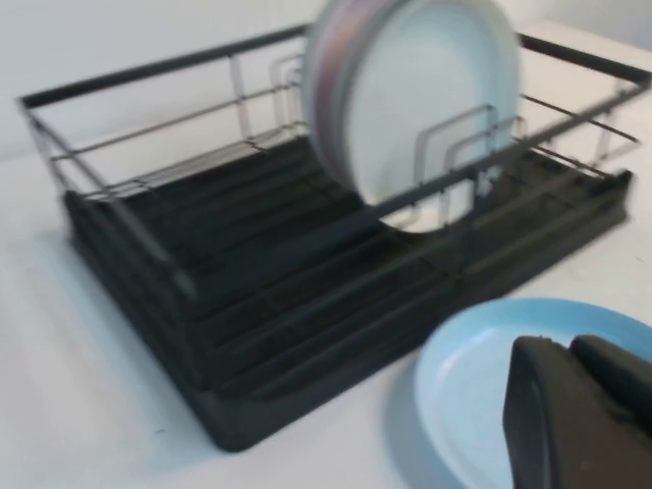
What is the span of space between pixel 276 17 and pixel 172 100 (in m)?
0.158

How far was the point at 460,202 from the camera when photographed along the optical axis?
49.9cm

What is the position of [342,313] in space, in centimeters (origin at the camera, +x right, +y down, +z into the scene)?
(1.7, 4.3, 44.1)

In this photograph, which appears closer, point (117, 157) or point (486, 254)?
point (486, 254)

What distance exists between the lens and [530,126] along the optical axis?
675 mm

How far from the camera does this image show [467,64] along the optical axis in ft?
1.615

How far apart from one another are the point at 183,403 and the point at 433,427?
160 millimetres

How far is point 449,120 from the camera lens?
501mm

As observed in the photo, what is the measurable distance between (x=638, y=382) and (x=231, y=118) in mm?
688

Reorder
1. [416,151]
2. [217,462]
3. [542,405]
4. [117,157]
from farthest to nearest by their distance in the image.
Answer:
[117,157], [416,151], [217,462], [542,405]

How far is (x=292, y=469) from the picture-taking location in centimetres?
36.2

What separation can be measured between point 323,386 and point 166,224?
0.244 metres

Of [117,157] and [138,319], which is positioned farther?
[117,157]

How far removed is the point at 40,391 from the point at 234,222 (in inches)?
8.15

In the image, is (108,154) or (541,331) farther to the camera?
(108,154)

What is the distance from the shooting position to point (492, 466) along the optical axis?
1.136 ft

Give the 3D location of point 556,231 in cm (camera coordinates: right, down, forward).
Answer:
(18.7, -1.7, 49.0)

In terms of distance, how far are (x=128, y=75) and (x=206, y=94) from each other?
0.243 meters

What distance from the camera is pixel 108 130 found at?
72.2cm

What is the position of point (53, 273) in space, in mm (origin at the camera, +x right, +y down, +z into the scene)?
(-226, 18, 529)

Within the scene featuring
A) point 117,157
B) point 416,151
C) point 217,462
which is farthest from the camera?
point 117,157

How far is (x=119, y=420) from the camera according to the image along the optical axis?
398 millimetres

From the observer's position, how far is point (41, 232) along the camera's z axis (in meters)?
0.580
